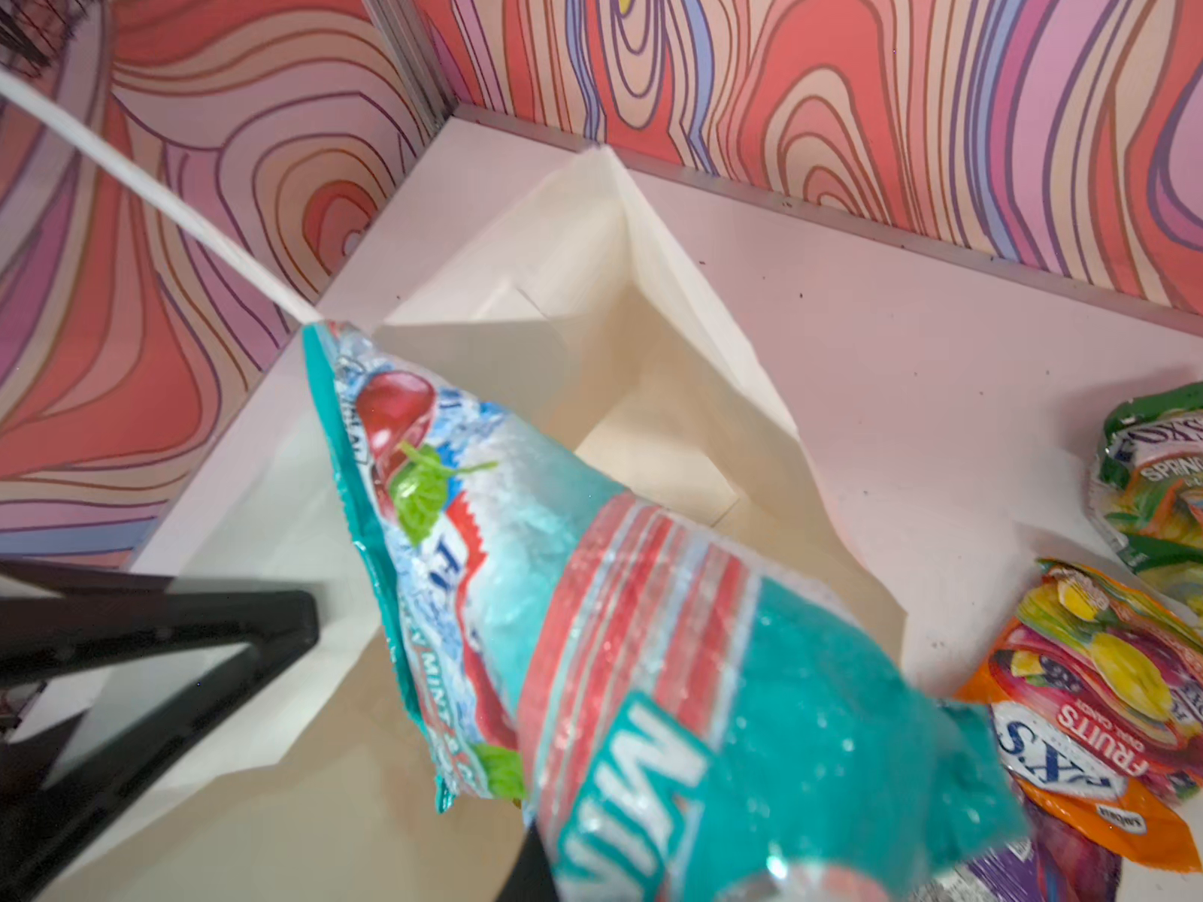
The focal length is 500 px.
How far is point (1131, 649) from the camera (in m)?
0.31
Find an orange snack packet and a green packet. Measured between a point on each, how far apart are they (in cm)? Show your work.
Orange snack packet: at (1119, 703), depth ~ 29.7 cm
Green packet: at (1179, 512), depth ~ 30.8 cm
Offset across the image ~ 11.4 cm
Depth offset = 30.8 - 29.7 = 1.1 cm
Distance = sqrt(offset across the image**2 + depth offset**2) = sqrt(11.4**2 + 1.1**2) = 11.5 cm
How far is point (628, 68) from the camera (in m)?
0.48
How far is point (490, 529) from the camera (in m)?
0.08
